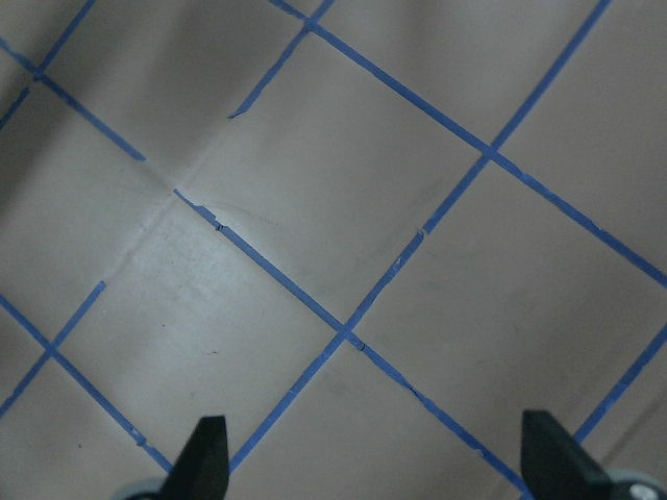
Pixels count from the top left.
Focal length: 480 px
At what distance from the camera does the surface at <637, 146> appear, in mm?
479 mm
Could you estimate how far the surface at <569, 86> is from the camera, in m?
0.494 m
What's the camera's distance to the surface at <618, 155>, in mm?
481 mm
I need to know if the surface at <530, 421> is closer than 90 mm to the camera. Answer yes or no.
no
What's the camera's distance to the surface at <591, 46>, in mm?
493 mm
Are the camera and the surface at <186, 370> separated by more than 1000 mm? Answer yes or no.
no
